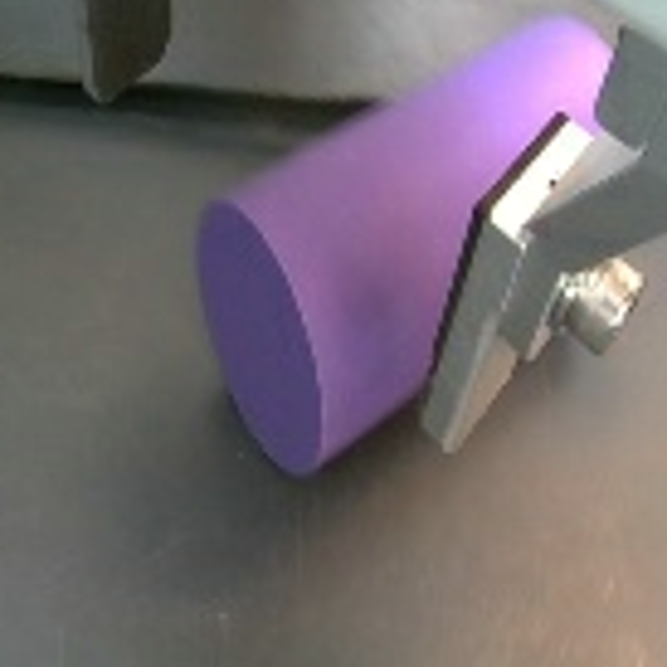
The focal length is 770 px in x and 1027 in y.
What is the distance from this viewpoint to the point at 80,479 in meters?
0.17

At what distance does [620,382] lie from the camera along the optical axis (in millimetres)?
207

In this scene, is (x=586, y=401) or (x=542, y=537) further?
(x=586, y=401)

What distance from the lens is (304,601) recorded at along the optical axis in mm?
164

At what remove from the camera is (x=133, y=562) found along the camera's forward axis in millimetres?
163

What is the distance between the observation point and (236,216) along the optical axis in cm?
15.6

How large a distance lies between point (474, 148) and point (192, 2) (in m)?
0.11

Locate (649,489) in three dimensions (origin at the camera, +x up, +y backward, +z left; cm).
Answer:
(-2.8, -19.0, -7.4)

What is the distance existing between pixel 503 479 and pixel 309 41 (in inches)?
4.70

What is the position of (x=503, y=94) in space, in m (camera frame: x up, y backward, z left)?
(0.040, -0.180, -0.038)

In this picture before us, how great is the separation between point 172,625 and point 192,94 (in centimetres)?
13.8

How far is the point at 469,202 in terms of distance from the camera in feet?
0.55

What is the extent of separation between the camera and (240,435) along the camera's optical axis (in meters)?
0.18

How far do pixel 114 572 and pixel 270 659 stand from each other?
3.7 cm

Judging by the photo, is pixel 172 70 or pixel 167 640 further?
pixel 172 70

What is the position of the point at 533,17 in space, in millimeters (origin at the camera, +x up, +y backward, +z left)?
(73, -246, -60)

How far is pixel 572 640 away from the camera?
16.7cm

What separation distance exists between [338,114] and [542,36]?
72mm

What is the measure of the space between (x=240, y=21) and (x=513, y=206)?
15.1 cm

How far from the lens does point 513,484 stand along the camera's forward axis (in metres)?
0.19

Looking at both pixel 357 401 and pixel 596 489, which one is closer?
pixel 357 401

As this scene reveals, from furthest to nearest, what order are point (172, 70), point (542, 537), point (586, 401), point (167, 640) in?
point (172, 70) > point (586, 401) > point (542, 537) > point (167, 640)

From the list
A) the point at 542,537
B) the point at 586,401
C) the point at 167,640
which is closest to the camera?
the point at 167,640
